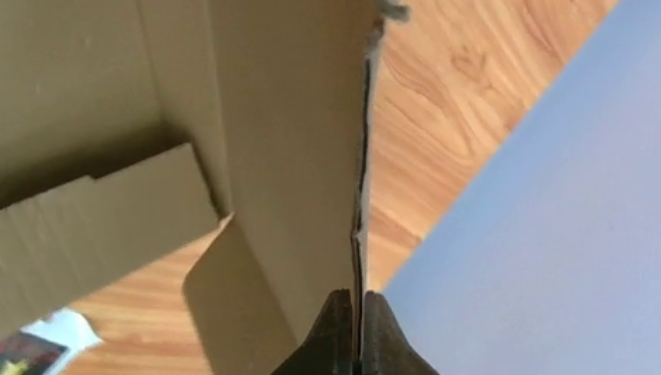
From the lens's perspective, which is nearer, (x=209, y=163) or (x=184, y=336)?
(x=209, y=163)

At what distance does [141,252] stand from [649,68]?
606mm

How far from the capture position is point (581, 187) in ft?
2.279

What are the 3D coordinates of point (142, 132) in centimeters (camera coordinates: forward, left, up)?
(37.7, 11.4, 3.3)

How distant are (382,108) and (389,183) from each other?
98 millimetres

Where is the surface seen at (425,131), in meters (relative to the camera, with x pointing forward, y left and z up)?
(0.585, -0.092, 0.053)

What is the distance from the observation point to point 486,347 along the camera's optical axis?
70.2 centimetres

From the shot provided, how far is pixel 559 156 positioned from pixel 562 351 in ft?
0.756

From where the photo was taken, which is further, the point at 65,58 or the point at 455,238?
the point at 455,238

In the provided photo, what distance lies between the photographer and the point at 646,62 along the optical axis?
2.277 ft

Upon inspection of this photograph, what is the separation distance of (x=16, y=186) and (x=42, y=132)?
3.4 centimetres

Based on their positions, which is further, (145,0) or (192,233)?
(192,233)

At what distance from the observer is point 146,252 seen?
0.367 metres

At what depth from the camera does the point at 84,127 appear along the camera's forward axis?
0.354 meters

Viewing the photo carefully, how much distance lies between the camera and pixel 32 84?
32.6cm

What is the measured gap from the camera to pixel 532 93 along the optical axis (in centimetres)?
67.0

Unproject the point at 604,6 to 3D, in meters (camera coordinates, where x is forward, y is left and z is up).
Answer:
(0.654, -0.297, 0.196)

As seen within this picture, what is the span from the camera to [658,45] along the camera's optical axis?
0.692 m

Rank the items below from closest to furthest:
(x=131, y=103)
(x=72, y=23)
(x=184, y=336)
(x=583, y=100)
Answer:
(x=72, y=23) < (x=131, y=103) < (x=184, y=336) < (x=583, y=100)

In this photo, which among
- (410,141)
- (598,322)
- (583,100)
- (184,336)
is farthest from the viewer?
(583,100)

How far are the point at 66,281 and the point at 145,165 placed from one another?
0.259 feet

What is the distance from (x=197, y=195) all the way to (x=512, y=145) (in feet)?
1.629

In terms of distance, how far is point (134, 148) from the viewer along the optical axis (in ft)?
1.241
